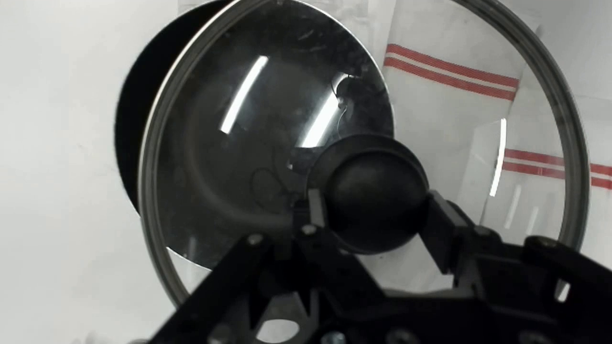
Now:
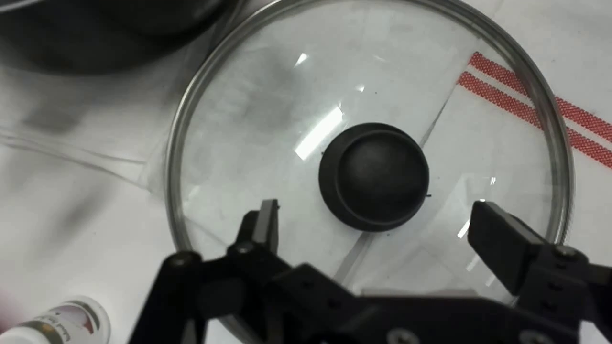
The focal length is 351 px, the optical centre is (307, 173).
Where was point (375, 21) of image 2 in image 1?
[441, 148]
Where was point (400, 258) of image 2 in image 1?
hidden
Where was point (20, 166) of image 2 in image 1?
hidden
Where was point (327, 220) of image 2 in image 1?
hidden
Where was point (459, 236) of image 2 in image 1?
hidden
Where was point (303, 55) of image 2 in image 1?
hidden
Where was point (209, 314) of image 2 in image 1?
on the gripper
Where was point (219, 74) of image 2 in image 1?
hidden
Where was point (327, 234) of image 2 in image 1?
hidden
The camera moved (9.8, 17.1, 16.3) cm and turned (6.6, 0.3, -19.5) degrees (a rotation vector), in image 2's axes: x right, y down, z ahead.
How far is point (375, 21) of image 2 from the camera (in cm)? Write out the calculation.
In image 1: (441, 148)
Lens distortion: small
Without the rotation = (441, 148) rotated by (-6.6, -0.3, 19.5) degrees = (434, 234)
Disparity in y = 234 - 21 = 213 px
Pixels from centre = 234 - 173 = 61 px
Depth = (focal length · move down - pixels from centre · move ahead) / disparity = (351 · 17.1 - 61 · 16.3) / 213 = (6002.1 - 994.3) / 213 = 5007.8 / 213 = 23.5 cm
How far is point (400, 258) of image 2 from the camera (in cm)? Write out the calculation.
In image 1: hidden, so can't triangulate
Depth by eye ≈ 22.9 cm
